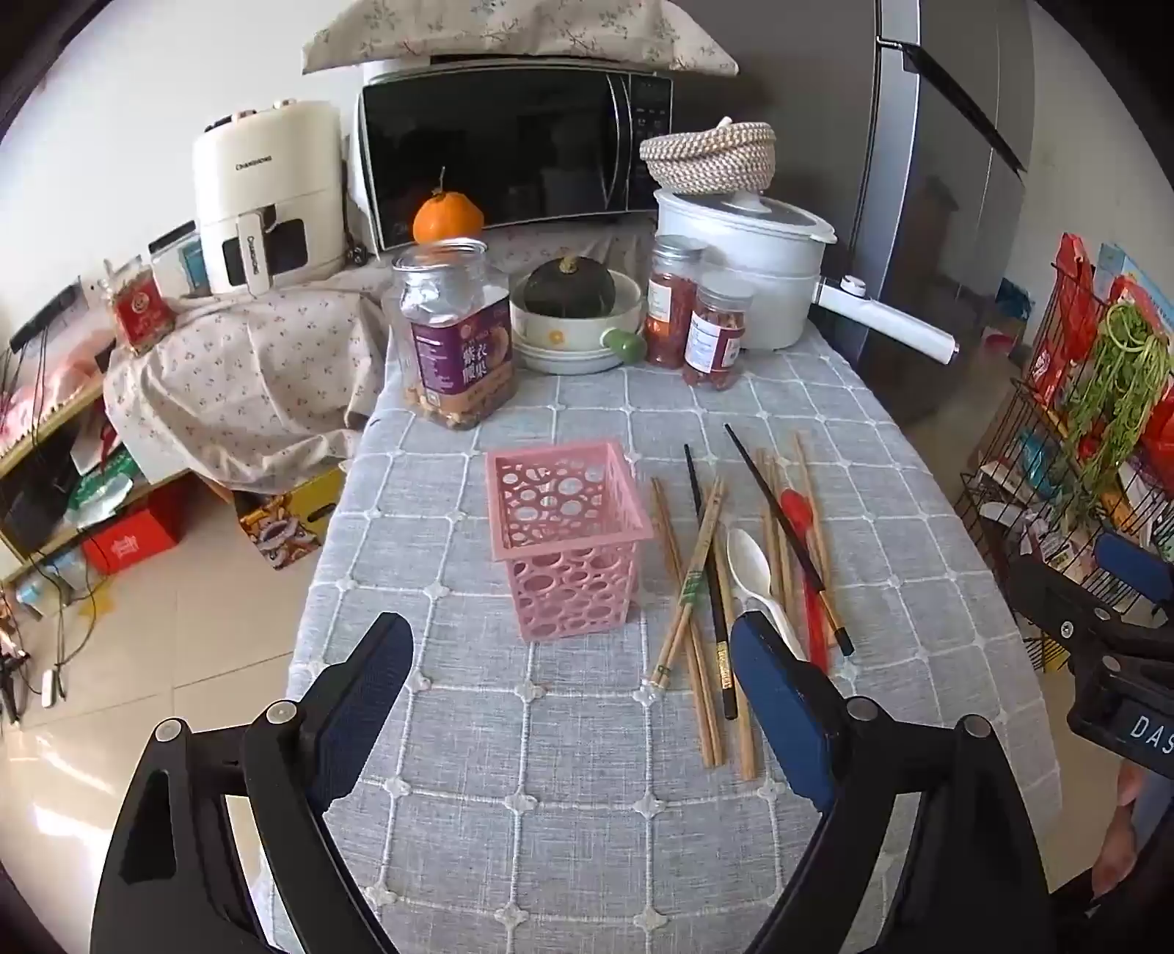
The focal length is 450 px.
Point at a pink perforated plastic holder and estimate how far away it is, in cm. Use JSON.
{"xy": [569, 521], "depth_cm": 30.3}
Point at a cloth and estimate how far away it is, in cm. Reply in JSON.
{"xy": [523, 806], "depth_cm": 20.7}
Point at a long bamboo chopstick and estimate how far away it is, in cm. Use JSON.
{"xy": [698, 674], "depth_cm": 26.0}
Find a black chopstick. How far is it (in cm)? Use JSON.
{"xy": [792, 538], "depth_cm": 32.6}
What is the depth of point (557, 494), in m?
0.28
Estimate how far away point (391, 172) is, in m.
0.43
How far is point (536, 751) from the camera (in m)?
0.23
